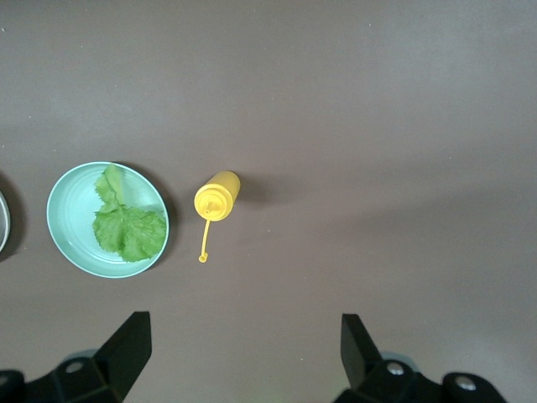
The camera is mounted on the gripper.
In a frame centered on the yellow squeeze bottle seen at (x=215, y=197) with image x pointing right, is the x coordinate of the lettuce leaf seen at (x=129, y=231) negative or positive?

Negative.

I want a half-size crop that includes the lettuce leaf. Which half do I discard, right or left?

Right.

